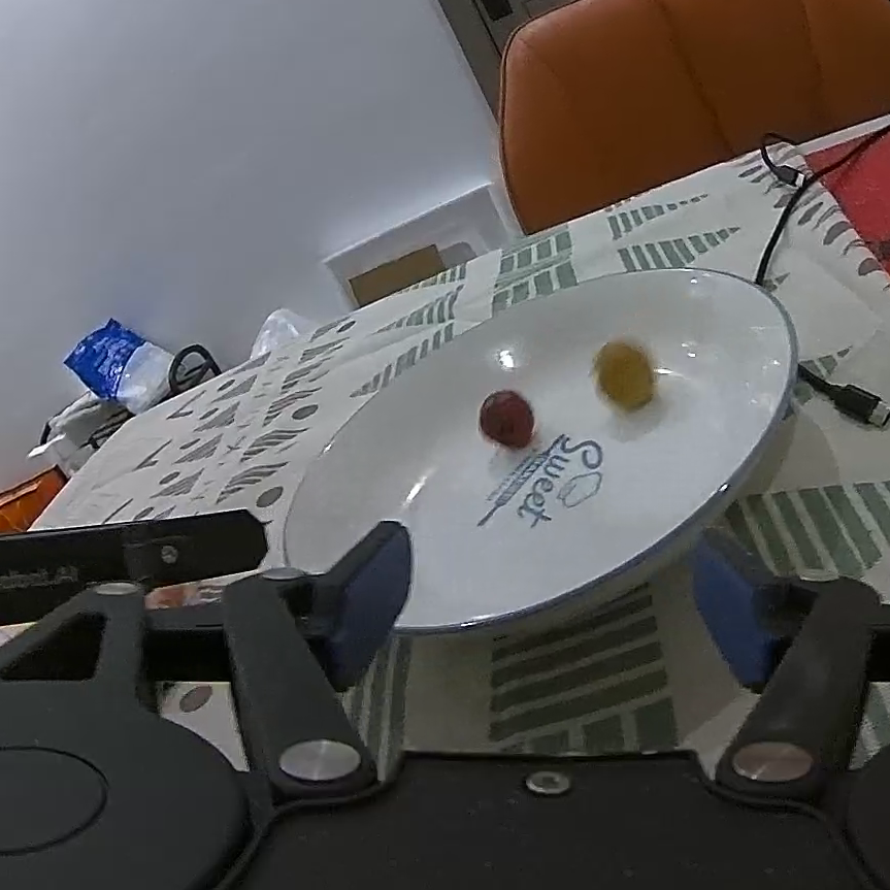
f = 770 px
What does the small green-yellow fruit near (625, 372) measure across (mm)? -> Roughly 30 mm.
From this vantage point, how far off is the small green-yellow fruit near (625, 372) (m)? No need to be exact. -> Approximately 0.31 m.
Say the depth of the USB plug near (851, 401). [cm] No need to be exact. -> About 26 cm from the camera.
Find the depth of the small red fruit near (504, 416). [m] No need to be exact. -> Somewhere near 0.32 m.
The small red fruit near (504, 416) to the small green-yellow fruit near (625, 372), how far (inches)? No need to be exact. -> Close to 2 in.
